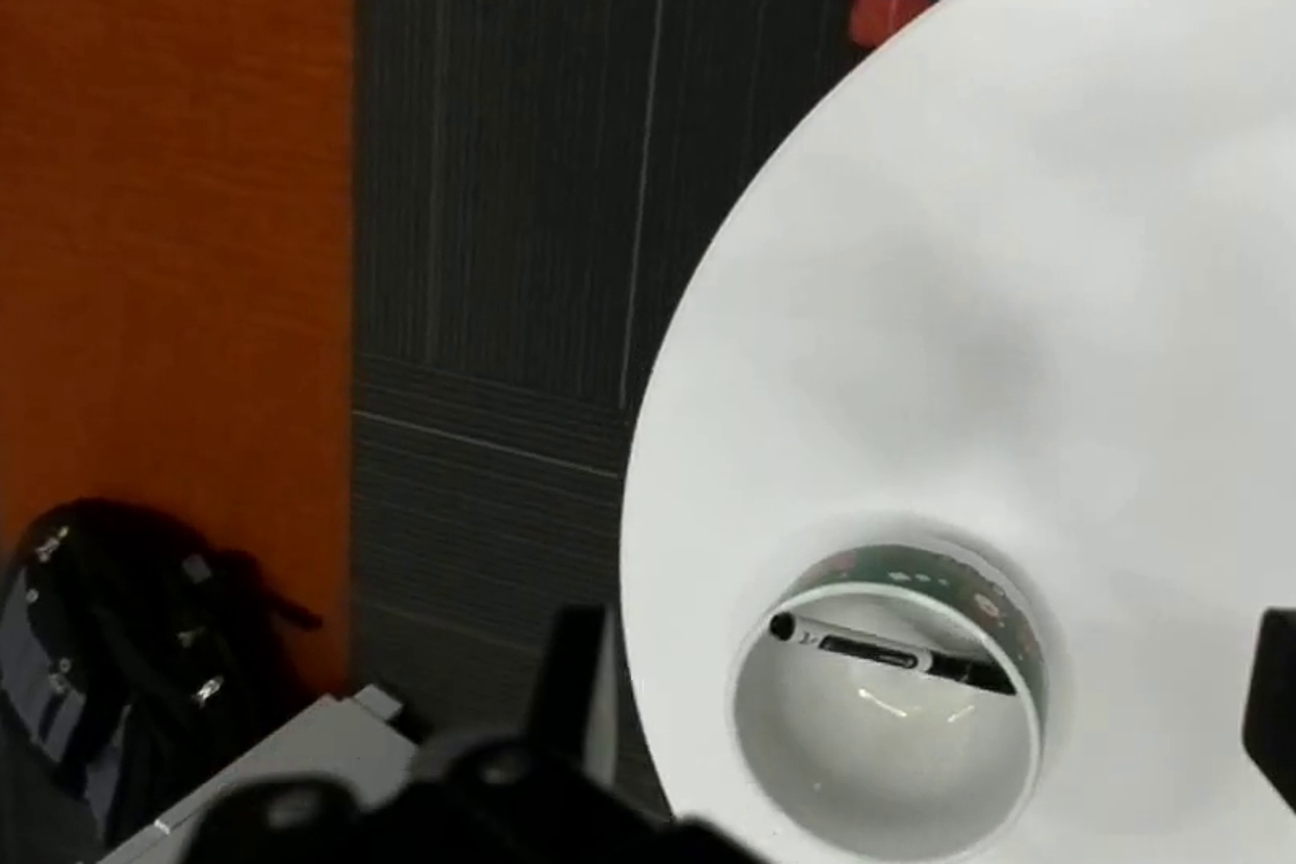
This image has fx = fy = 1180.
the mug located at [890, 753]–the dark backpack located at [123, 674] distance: 127.8 centimetres.
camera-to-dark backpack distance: 149.0 centimetres.
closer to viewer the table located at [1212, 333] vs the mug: The table.
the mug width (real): 11.4 centimetres.
